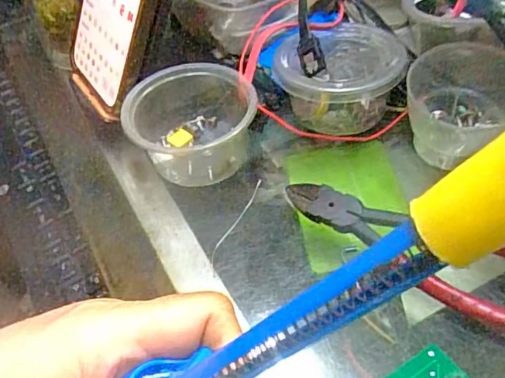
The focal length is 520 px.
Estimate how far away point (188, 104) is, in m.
0.299
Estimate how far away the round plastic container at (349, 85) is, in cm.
33.0
